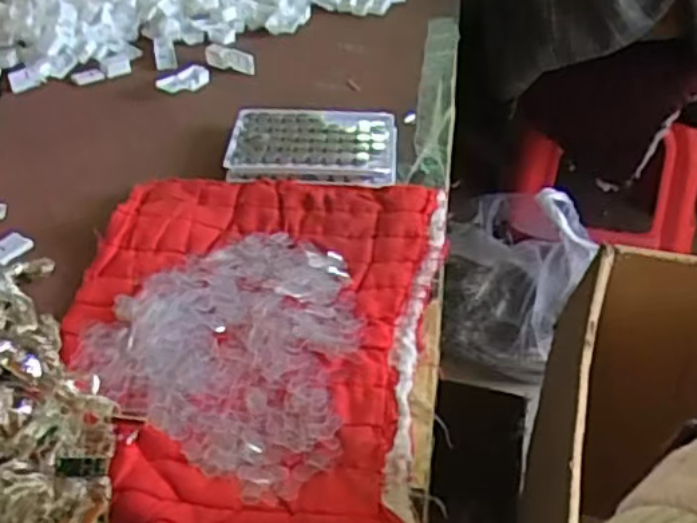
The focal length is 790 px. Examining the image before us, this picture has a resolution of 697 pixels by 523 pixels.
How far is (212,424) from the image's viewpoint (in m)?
0.41

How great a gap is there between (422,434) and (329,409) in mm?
51

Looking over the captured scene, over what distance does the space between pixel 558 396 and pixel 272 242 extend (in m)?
0.48

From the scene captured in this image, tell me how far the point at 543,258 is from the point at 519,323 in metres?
0.12

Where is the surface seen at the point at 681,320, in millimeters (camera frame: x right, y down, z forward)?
(365, 65, 872)

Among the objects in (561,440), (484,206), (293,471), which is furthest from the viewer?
(484,206)

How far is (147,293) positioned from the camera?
1.596 feet

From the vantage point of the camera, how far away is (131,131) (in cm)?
68.3

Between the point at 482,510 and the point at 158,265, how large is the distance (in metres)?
0.68

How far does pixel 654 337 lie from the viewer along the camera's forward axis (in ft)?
2.83

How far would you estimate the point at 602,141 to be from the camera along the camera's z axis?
1.28m

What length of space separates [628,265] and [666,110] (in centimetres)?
48.4

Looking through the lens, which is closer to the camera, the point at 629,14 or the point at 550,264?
the point at 629,14

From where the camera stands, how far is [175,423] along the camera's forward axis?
41.4 cm

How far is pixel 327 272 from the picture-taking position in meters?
0.51

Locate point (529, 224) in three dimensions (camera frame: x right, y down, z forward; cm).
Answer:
(35.2, -7.3, 154.3)

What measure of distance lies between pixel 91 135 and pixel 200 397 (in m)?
0.35

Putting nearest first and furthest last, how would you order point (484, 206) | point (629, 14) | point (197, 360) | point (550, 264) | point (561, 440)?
1. point (197, 360)
2. point (561, 440)
3. point (629, 14)
4. point (550, 264)
5. point (484, 206)

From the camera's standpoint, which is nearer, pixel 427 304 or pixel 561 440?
pixel 427 304

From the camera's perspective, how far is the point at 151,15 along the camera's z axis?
840 mm

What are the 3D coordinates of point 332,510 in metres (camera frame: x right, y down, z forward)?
(-0.008, 0.118, 0.374)

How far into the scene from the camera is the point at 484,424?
1.01 meters

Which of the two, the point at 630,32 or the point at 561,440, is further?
the point at 630,32
